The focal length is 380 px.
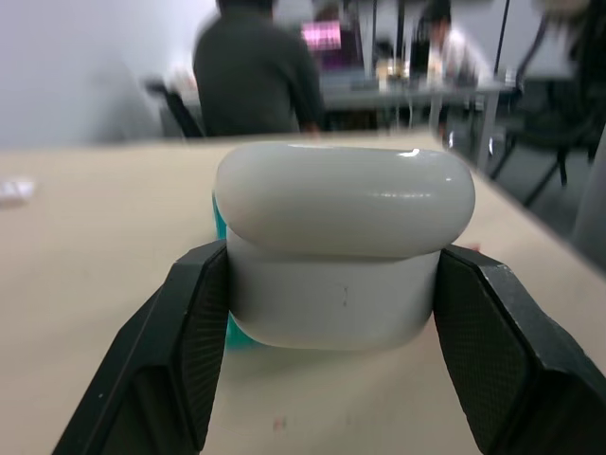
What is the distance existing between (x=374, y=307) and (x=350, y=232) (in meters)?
0.020

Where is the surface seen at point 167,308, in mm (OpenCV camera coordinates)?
(-24, 14, 66)

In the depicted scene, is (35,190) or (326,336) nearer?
(326,336)

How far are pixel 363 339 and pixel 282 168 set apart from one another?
44 millimetres

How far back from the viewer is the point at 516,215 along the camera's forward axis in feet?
1.144

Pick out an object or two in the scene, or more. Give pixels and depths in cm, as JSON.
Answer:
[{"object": "case", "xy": [346, 242], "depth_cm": 7.8}]

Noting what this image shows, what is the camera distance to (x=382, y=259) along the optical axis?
83mm

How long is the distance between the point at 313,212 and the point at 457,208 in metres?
0.030

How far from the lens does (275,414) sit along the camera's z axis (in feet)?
0.536

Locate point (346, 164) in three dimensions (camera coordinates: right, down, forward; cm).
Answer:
(0.9, -1.4, 7.7)

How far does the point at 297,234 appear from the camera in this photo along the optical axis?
0.254 feet

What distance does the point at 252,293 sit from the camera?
87 mm

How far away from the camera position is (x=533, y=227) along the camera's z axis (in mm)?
329

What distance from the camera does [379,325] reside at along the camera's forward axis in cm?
8.6

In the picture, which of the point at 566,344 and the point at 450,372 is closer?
the point at 566,344

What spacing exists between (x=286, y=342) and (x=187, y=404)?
0.099ft

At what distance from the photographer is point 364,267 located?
3.28 inches
